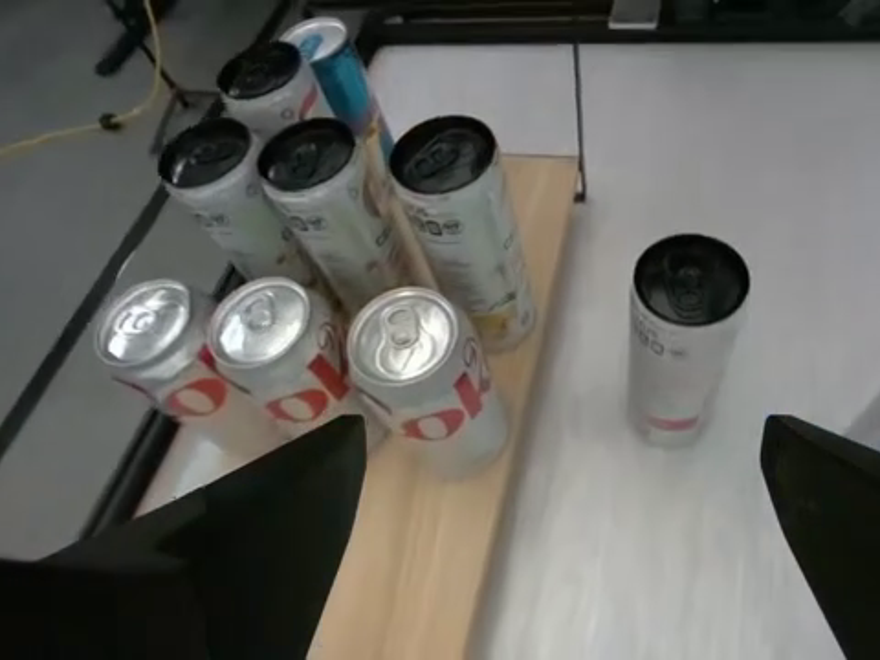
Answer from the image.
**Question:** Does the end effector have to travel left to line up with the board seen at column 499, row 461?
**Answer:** Yes

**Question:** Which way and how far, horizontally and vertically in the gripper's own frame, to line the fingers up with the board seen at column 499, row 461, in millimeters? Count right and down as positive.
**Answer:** -14, 142

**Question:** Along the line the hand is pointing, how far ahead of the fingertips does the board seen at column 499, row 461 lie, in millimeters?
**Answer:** 222

